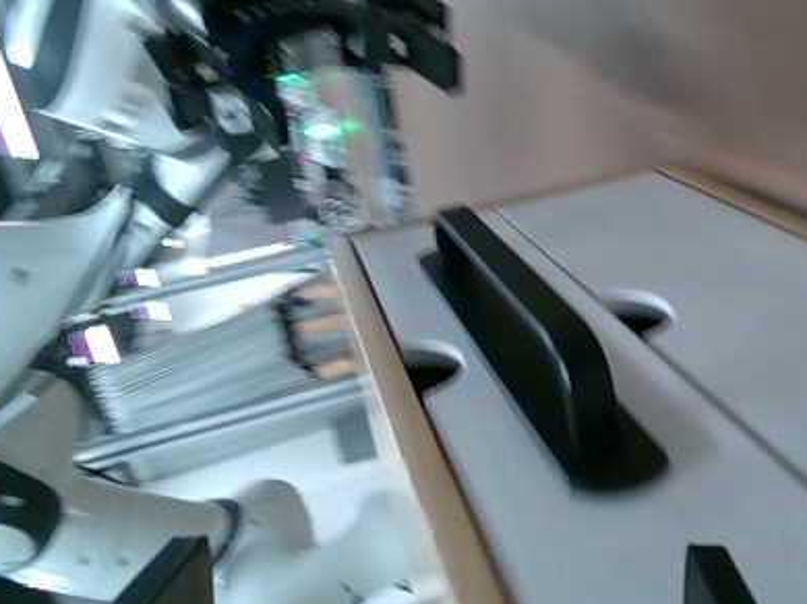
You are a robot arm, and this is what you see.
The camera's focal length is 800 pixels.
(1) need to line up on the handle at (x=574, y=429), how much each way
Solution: Right: 29mm / up: 10mm
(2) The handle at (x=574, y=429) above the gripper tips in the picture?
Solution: Yes
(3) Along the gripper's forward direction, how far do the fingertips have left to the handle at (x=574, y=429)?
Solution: 54mm
